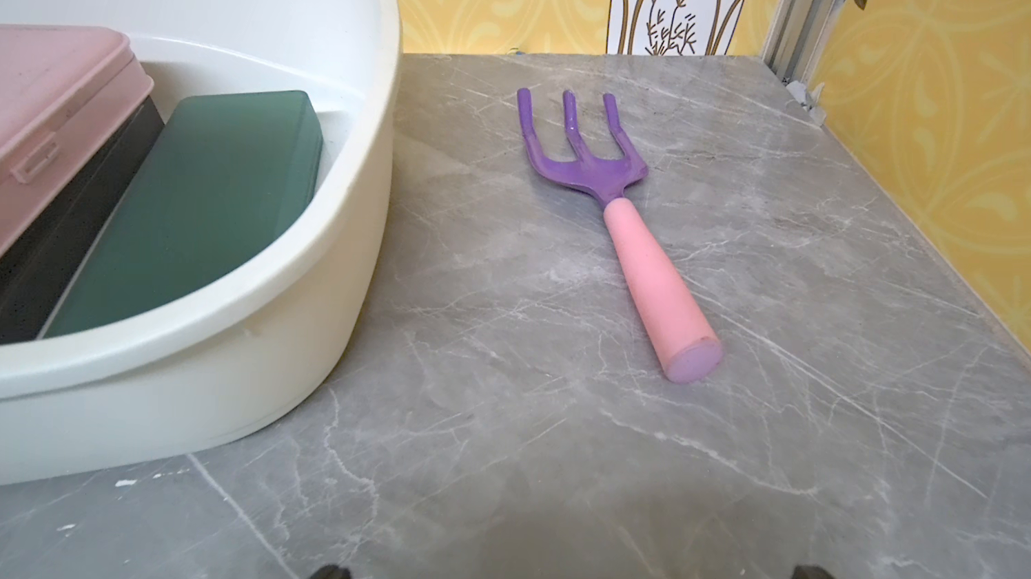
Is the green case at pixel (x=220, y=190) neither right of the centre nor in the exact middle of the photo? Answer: yes
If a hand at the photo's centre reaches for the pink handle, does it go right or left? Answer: right
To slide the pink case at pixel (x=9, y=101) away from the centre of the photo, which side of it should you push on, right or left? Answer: right
